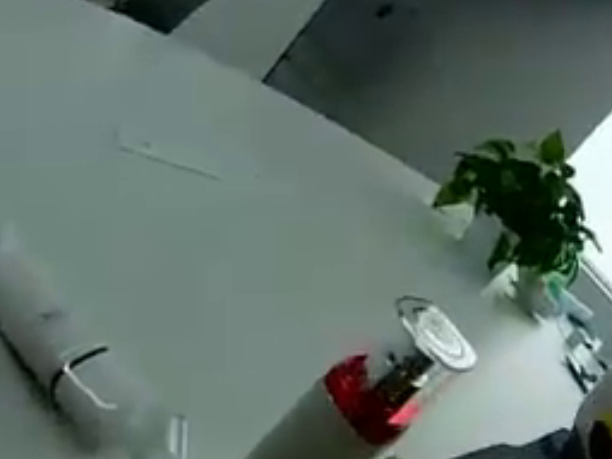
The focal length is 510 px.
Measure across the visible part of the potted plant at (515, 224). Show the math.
Real size ≈ 40.1 cm
Endpoints: (488, 140), (537, 288)
Apparent size = √((537 - 488)² + (288 - 140)²) = 156 px
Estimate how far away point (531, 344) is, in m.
1.04
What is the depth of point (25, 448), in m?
0.20
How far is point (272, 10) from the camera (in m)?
2.65
